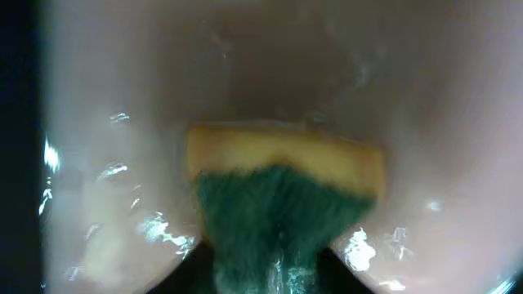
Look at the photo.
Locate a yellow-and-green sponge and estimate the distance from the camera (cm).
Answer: (282, 205), 7.8 cm
